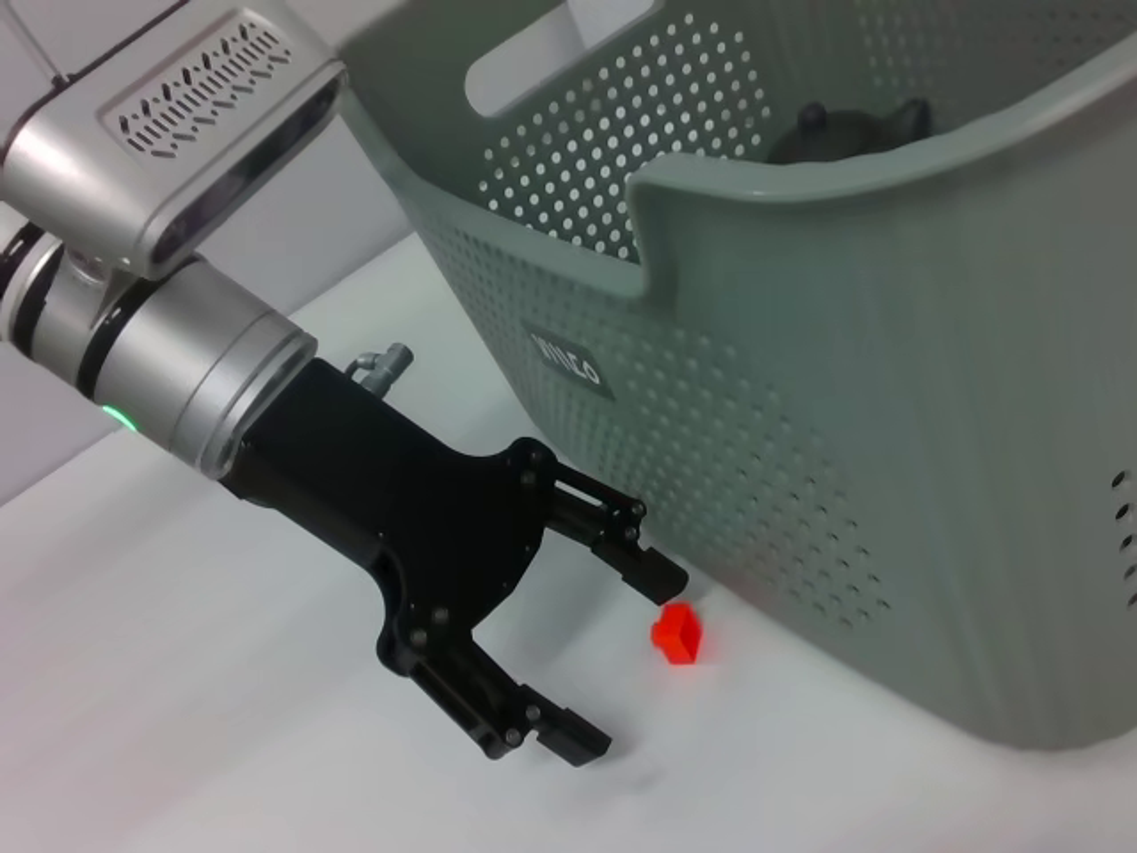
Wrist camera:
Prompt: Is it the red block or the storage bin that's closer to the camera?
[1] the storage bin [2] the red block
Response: [1] the storage bin

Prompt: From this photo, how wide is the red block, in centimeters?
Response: 1.9 centimetres.

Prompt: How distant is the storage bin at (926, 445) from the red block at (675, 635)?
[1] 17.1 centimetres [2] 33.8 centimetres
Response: [1] 17.1 centimetres

